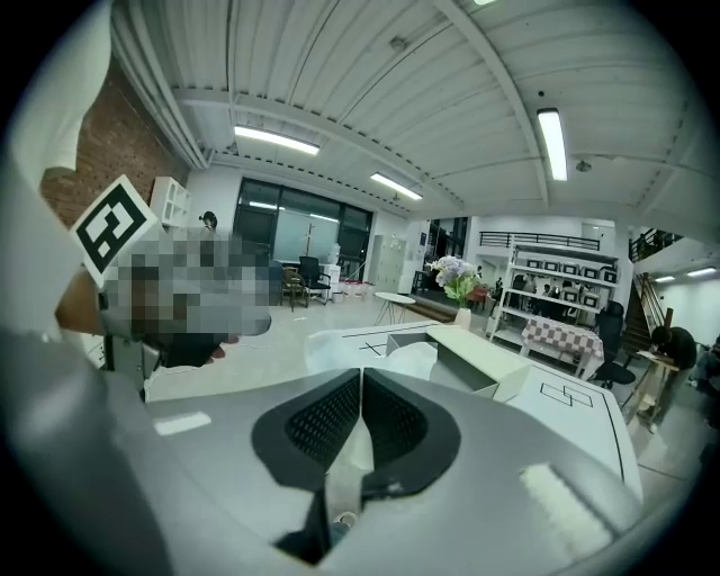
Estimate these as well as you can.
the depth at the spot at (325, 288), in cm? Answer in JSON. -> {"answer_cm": 331.2}
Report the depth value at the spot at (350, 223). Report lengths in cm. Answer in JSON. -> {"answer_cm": 429.9}
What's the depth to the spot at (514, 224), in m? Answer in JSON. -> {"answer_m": 2.779}
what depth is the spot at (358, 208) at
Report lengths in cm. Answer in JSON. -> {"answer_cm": 434.9}
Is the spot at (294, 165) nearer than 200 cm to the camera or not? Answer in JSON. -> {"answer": false}
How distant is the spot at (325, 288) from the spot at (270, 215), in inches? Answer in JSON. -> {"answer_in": 82.9}
